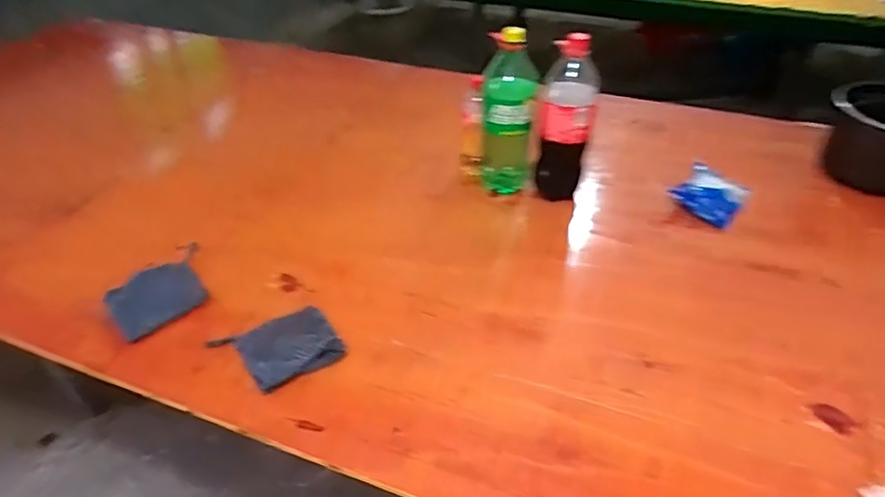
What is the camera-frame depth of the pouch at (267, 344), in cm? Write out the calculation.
Edge pixels: (209, 348), (318, 309)
True size parallel to the image plane ~ 18.1 cm
Size in the image = sqrt((318 - 209)**2 + (348 - 309)**2) = 116 px
Focal length ~ 580 px
Depth = focal length * true size / size in the image = 580 * 18.1 / 116 = 90.5 cm
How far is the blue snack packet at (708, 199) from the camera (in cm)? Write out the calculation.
Edge pixels: (671, 187), (730, 224)
True size parallel to the image plane ~ 13.9 cm
Size in the image = sqrt((730 - 671)**2 + (224 - 187)**2) = 70 px
Depth = focal length * true size / size in the image = 580 * 13.9 / 70 = 115.2 cm
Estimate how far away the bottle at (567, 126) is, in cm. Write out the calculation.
Edge pixels: (578, 31), (556, 201)
True size parallel to the image plane ~ 32.5 cm
Size in the image = sqrt((578 - 556)**2 + (201 - 31)**2) = 171 px
Depth = focal length * true size / size in the image = 580 * 32.5 / 171 = 110.2 cm
